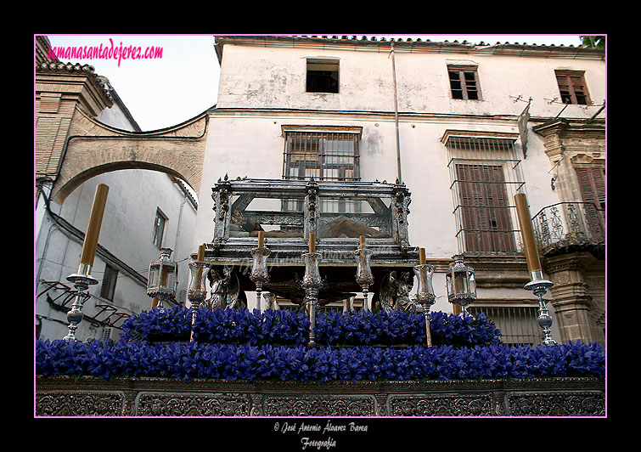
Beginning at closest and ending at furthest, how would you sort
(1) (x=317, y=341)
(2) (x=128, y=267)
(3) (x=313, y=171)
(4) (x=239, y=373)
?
(4) (x=239, y=373) < (1) (x=317, y=341) < (3) (x=313, y=171) < (2) (x=128, y=267)

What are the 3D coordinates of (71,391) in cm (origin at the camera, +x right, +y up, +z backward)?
(-177, -118, -302)

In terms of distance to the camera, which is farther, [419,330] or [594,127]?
[594,127]

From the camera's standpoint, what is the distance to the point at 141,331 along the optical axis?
3992 millimetres

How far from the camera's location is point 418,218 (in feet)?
33.9

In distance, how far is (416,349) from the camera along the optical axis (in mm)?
3332

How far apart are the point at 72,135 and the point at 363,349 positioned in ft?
34.6

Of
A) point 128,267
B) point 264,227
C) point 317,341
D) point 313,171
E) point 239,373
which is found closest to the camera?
point 239,373

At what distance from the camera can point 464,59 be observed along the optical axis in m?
13.0

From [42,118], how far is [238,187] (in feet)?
28.4

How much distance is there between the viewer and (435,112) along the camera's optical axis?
11930 mm

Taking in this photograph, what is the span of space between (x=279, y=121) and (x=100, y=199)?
7.82m

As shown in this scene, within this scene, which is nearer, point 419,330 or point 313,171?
point 419,330

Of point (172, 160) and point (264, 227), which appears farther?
point (172, 160)

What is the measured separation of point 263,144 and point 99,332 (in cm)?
665

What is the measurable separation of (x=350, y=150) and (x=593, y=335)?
7.05 m

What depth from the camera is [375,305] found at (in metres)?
5.50

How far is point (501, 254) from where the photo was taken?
1009 centimetres

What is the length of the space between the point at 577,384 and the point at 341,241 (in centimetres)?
252

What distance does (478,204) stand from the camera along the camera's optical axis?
35.3ft

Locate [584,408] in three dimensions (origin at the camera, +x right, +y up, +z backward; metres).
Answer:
(1.91, -1.32, -3.08)

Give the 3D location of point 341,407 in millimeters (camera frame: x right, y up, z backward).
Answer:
(152, -1299, -3043)

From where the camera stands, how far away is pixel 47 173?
33.4ft
